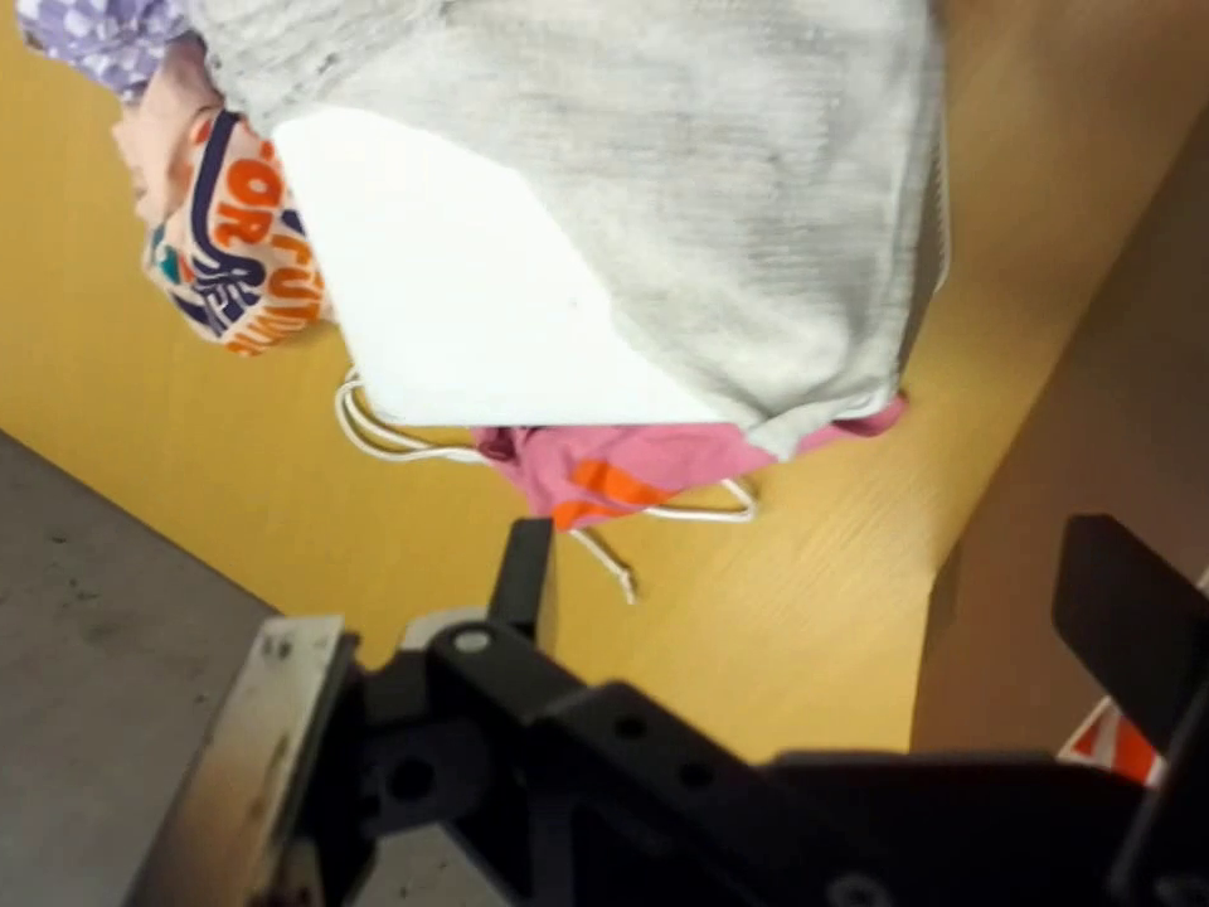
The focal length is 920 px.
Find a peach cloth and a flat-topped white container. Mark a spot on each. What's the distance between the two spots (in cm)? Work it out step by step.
Peach cloth: pixel (246, 232), depth ~ 55.7 cm
Flat-topped white container: pixel (447, 276), depth ~ 41.8 cm
Gap in the image plane ~ 16.0 cm
Depth gap = 55.7 - 41.8 = 13.9 cm
Total distance = sqrt(gap in the image plane**2 + depth gap**2) = sqrt(16.0**2 + 13.9**2) = 21.2 cm
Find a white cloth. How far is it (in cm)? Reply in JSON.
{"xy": [749, 189], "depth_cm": 33.5}
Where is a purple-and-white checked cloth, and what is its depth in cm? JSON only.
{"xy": [106, 39], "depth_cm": 52.2}
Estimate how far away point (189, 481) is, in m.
0.82
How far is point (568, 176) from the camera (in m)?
0.36
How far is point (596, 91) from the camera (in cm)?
34.1
